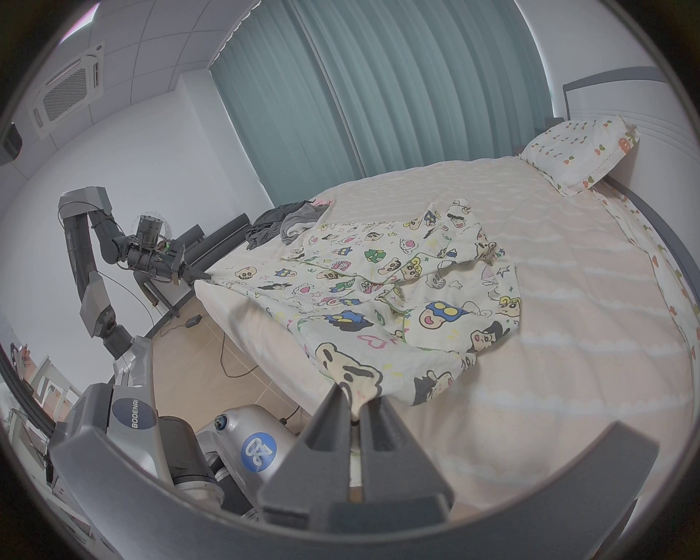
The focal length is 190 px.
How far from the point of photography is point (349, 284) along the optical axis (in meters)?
0.347

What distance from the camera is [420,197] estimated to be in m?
0.644

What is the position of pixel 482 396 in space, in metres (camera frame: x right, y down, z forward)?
(0.132, 0.115, 0.146)

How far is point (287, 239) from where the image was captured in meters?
0.759

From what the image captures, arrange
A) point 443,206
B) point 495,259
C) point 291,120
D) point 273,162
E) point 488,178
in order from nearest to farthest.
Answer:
point 495,259 → point 443,206 → point 488,178 → point 291,120 → point 273,162

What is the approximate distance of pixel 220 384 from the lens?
0.831 meters

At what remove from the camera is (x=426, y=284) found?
0.937 feet

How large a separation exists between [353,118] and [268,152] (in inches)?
50.80

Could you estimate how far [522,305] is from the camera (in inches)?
7.57

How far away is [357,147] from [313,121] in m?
0.557

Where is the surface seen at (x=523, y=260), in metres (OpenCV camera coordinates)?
(0.291, -0.034, 0.246)

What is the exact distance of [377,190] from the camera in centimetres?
95.9

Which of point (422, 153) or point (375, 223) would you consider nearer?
point (375, 223)

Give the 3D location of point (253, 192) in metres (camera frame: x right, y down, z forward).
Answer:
(-1.400, -1.276, 2.411)

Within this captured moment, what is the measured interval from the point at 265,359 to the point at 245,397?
65.9 centimetres

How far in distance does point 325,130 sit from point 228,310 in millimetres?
1906

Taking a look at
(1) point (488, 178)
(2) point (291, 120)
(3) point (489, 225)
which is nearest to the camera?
(3) point (489, 225)

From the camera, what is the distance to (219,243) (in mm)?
2153

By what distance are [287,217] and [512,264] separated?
790 mm

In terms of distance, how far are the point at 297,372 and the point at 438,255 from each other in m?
0.312

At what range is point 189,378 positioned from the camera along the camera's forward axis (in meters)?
0.922

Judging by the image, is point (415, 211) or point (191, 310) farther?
point (191, 310)

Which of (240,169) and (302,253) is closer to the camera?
(302,253)
